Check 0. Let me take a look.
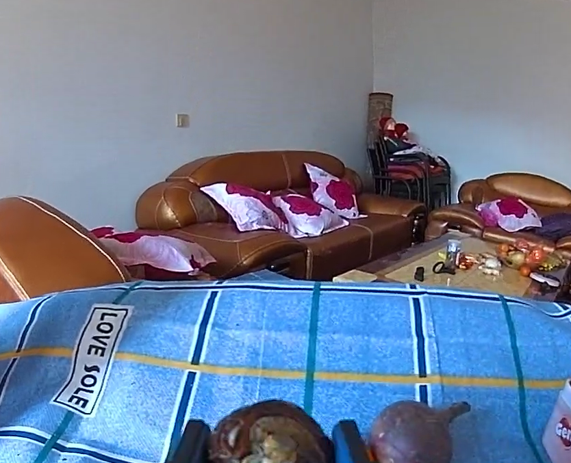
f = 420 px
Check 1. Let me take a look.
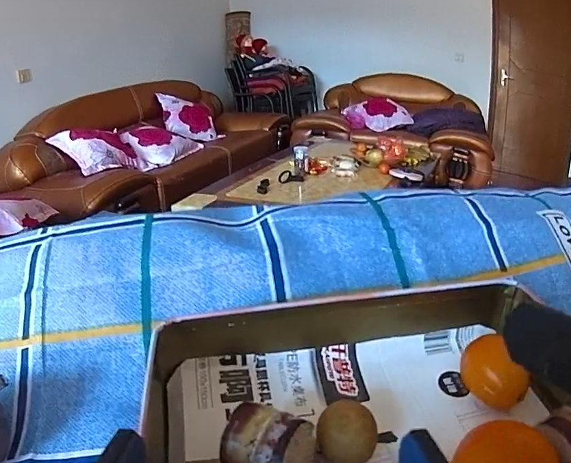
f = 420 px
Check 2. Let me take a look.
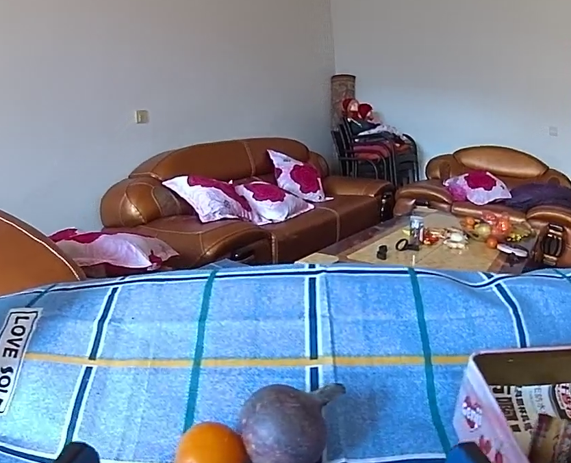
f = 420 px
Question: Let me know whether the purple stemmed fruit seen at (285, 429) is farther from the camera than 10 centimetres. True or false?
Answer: True.

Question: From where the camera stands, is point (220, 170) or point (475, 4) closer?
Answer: point (220, 170)

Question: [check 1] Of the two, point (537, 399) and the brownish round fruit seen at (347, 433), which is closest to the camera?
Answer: brownish round fruit seen at (347, 433)

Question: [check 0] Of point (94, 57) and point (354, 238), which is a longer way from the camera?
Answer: point (354, 238)

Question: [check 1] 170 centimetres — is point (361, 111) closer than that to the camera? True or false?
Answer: False.

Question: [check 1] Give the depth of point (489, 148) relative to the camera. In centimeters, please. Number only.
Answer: 280

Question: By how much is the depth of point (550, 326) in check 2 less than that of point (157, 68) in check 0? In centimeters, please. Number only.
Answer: 213

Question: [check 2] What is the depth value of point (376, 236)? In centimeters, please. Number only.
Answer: 185

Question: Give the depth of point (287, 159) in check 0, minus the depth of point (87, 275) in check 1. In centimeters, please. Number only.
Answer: 285

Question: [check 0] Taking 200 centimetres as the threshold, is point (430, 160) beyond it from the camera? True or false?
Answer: True.

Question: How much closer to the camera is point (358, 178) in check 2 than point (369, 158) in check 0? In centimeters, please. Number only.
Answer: 65

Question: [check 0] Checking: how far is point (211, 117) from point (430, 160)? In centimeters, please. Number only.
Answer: 208

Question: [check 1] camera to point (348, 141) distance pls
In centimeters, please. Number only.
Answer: 289

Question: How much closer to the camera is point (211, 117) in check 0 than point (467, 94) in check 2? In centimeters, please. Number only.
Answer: 92

